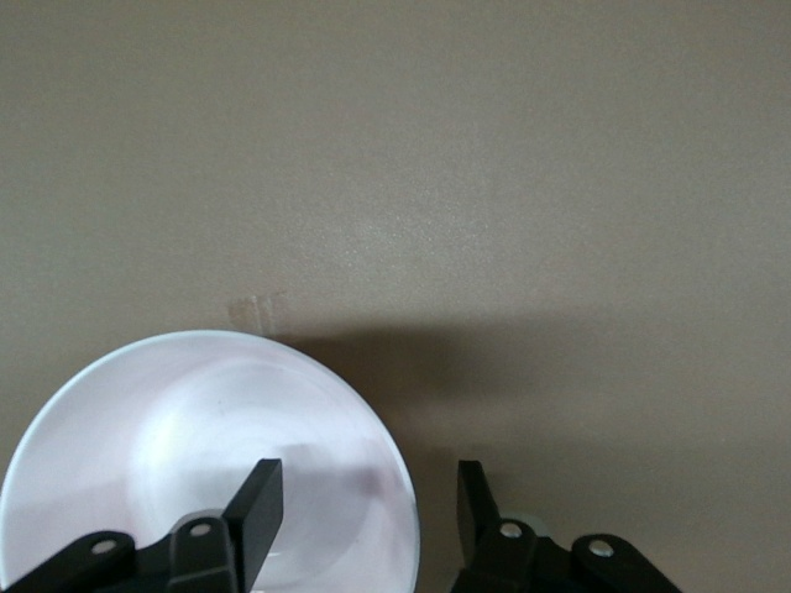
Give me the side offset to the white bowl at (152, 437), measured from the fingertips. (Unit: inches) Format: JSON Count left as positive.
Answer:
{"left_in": 3.1}
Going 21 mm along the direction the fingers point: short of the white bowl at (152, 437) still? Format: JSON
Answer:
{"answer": false}
